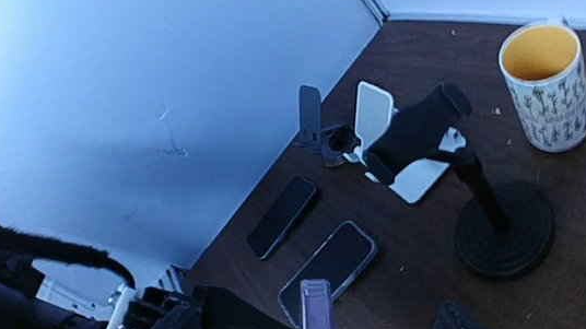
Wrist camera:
Question: After rotating the picture half a turn, is the flowered mug on the left or right of the phone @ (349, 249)?
Answer: left

Question: Scanning the image left to right, which of the phone or the flowered mug would the arm reach last?
Answer: the flowered mug

